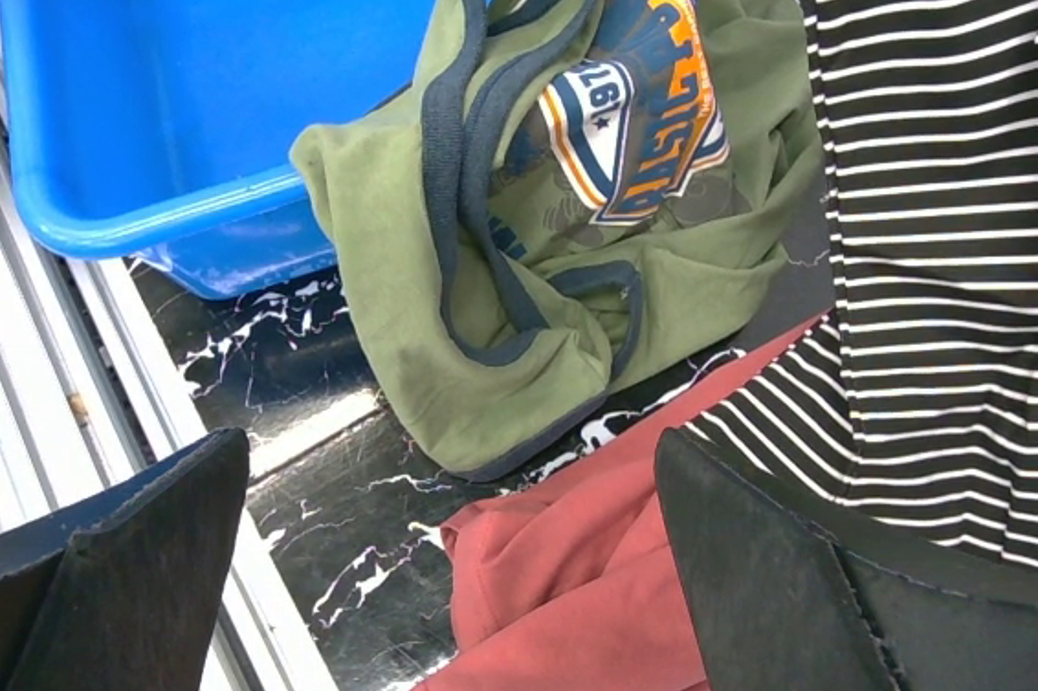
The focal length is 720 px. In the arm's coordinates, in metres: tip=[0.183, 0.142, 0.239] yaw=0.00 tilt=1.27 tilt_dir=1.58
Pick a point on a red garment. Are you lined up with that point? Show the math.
Red garment: pixel (574, 673)
Where the gripper would land if lowered straight down: (473, 559)
Offset right in the image: about 0.041 m
Offset up in the image: about -0.047 m
Image right, in the arm's axes = (cos(yaw), sin(yaw)) = (cos(0.00), sin(0.00)) = (1.000, 0.000)
Image up, in the arm's axes = (-sin(yaw), cos(yaw)) = (0.000, 1.000)
Move = offset right * image right + offset up * image up = 0.041 * (1.000, 0.000) + (-0.047) * (0.000, 1.000) = (0.041, -0.047) m
Target = tip + move = (0.183, 0.142) + (0.041, -0.047) = (0.224, 0.095) m
Distance to move = sqrt(0.041^2 + (-0.047)^2) = 0.062 m
Lined up (within 0.02 m)? 0.062 >= 0.02, so no
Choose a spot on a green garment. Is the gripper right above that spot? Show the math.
Green garment: pixel (558, 215)
Where the gripper would land if lowered straight down: (473, 559)
Offset right in the image: about 0.046 m
Offset up in the image: about 0.160 m
Image right, in the arm's axes = (cos(yaw), sin(yaw)) = (cos(0.00), sin(0.00)) = (1.000, 0.000)
Image up, in the arm's axes = (-sin(yaw), cos(yaw)) = (0.000, 1.000)
Move = offset right * image right + offset up * image up = 0.046 * (1.000, 0.000) + 0.160 * (0.000, 1.000) = (0.046, 0.160) m
Target = tip + move = (0.183, 0.142) + (0.046, 0.160) = (0.229, 0.302) m
Distance to move = sqrt(0.046^2 + 0.160^2) = 0.166 m
Lined up (within 0.02 m)? 0.166 >= 0.02, so no
